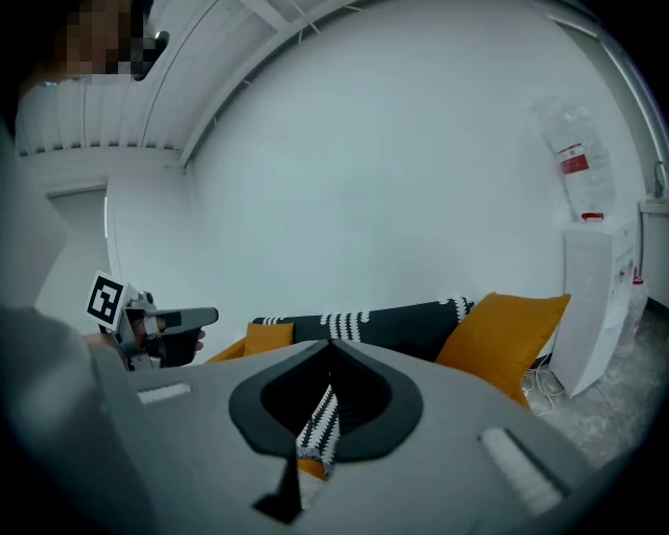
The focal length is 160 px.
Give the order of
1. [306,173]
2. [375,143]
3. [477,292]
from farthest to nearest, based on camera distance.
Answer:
1. [306,173]
2. [375,143]
3. [477,292]

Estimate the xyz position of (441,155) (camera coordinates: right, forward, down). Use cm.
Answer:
(48.9, 53.2, -48.3)

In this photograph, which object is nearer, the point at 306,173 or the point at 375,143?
the point at 375,143

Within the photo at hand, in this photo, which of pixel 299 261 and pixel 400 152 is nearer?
pixel 400 152

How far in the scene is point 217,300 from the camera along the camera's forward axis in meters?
1.62

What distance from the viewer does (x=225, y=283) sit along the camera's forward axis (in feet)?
4.75

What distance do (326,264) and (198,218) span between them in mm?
1830

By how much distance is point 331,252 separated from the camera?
0.87m

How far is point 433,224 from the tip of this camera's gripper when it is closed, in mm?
726

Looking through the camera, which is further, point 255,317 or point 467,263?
point 255,317

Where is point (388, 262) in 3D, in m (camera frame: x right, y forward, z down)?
(0.279, 0.742, -0.008)

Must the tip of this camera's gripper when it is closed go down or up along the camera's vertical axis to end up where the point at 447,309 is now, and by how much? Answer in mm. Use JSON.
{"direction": "down", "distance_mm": 152}

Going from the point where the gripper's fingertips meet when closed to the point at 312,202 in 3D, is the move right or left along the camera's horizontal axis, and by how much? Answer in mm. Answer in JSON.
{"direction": "left", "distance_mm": 100}

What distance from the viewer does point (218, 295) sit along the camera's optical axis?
1.58 m

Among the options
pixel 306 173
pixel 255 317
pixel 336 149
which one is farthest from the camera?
pixel 255 317

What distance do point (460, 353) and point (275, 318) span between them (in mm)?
1166

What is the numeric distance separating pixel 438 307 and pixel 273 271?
1.02m

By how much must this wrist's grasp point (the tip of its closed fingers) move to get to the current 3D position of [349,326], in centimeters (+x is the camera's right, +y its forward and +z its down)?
(11.1, 72.8, 28.9)

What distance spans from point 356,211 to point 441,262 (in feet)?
1.54

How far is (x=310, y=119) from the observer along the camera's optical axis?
0.75 meters

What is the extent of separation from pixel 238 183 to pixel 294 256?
82.8cm

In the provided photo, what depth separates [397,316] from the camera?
0.73 metres

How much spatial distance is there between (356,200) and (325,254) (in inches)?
13.25

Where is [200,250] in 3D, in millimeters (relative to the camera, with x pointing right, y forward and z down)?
(-1624, 1642, -177)

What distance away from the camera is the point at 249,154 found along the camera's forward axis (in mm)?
1021

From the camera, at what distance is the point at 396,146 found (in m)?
0.61

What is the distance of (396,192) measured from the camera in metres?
0.66
